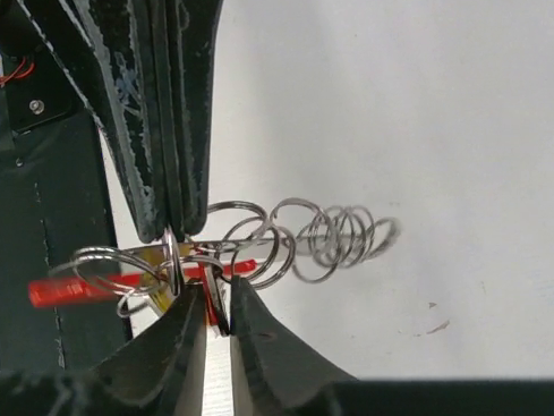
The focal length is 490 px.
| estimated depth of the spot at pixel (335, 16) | 42.3 cm. |
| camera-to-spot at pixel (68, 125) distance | 44.9 cm. |
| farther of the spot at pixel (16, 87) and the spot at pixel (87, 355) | The spot at pixel (16, 87). |
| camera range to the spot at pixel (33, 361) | 40.7 cm. |
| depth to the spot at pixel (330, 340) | 36.9 cm. |
